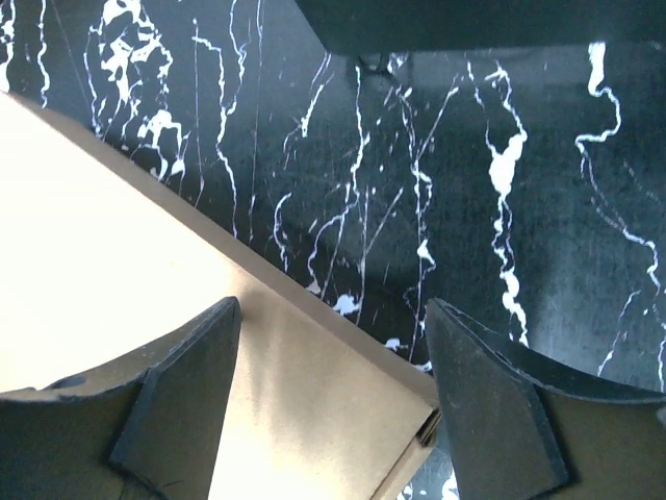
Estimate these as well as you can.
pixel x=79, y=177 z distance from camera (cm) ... 17.3
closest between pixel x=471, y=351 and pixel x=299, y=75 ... pixel x=471, y=351
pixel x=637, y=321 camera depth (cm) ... 16.8
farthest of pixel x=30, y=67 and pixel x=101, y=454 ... pixel x=30, y=67
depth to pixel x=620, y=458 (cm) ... 5.2
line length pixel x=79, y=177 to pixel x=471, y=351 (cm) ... 17.1
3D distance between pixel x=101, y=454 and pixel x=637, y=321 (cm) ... 19.3
